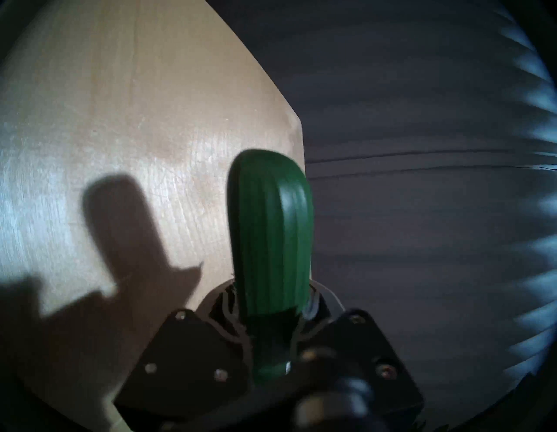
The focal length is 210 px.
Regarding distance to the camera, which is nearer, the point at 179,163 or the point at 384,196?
the point at 179,163

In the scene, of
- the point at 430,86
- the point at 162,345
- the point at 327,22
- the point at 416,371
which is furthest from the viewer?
the point at 416,371

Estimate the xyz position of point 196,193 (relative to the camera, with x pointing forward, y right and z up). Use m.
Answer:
(0.136, -0.051, 0.014)

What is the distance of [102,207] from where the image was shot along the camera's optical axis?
7.9 centimetres

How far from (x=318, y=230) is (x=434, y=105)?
33.09 inches

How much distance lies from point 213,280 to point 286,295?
85mm

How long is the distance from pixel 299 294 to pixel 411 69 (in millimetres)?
1262

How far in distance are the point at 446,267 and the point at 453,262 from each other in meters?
0.043

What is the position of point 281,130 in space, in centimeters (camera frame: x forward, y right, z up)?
(33.0, 1.0, 13.4)

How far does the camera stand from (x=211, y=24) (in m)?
0.150

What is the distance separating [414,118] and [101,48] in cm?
118.7

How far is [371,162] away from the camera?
3.302ft

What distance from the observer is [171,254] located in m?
0.114

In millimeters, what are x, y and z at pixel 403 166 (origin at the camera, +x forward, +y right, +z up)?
(966, 616, 232)

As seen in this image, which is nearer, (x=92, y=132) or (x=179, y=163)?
(x=92, y=132)

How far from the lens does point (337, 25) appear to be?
93.6 cm

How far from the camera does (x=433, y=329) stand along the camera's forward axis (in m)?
1.002

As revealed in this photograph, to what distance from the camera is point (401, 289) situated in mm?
1046

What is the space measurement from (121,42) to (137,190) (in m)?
0.073

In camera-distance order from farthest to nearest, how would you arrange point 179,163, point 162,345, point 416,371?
1. point 416,371
2. point 179,163
3. point 162,345

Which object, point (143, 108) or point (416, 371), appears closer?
point (143, 108)

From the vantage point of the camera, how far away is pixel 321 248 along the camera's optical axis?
1148 mm

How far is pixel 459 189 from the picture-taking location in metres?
0.903
